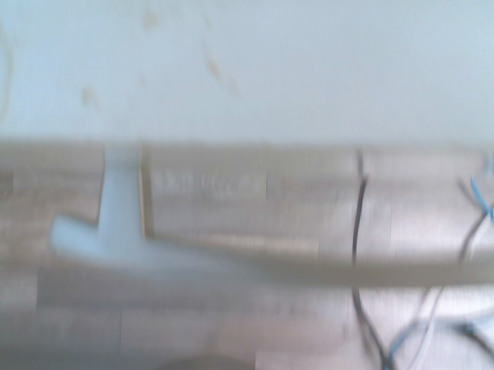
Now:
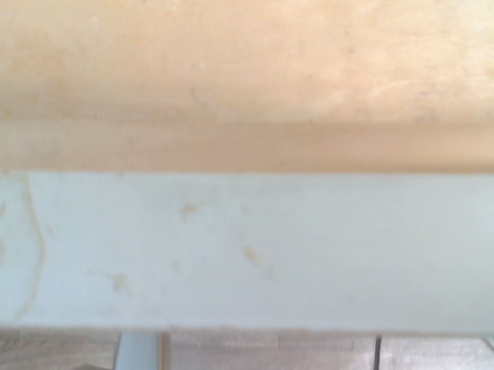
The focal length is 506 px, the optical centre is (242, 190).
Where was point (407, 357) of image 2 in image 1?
[388, 207]
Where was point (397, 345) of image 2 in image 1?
[379, 196]
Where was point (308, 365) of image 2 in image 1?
[294, 214]
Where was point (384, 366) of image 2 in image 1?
[366, 215]
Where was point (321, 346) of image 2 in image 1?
[306, 196]
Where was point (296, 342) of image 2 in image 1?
[283, 193]
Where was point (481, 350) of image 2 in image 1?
[458, 199]
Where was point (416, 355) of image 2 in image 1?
[397, 204]
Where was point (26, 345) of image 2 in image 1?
[21, 195]
